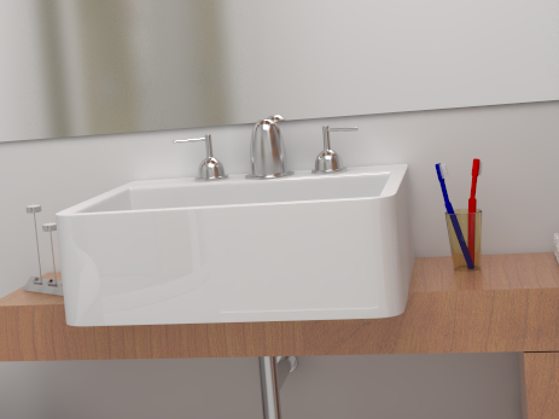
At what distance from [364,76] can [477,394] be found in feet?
2.52

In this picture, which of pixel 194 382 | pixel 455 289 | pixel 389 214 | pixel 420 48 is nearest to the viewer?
pixel 389 214

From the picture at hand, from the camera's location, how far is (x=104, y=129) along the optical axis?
8.36ft

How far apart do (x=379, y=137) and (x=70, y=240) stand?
787 millimetres

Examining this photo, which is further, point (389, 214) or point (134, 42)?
point (134, 42)

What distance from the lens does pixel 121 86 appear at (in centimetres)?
253

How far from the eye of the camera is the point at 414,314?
2.13m

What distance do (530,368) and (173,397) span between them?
3.00ft

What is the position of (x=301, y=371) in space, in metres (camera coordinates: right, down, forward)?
(0.05, 0.38, 2.57)

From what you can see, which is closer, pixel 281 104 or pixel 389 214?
pixel 389 214

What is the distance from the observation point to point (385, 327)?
2148 mm

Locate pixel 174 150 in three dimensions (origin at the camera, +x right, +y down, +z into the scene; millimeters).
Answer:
(-250, -141, 2537)

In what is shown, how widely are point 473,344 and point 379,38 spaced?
72 centimetres

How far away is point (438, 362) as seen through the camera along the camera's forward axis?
2.51 meters

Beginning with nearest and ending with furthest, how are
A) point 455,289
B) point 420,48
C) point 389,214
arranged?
point 389,214, point 455,289, point 420,48

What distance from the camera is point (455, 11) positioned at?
2.37 metres

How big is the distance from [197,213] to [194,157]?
567 millimetres

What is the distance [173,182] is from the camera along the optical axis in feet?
8.03

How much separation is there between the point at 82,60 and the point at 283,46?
49 centimetres

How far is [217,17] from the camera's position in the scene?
2462mm

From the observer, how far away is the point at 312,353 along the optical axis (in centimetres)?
218

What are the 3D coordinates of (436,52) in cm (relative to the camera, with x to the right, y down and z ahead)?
(35, -35, 240)

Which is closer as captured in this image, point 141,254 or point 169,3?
point 141,254
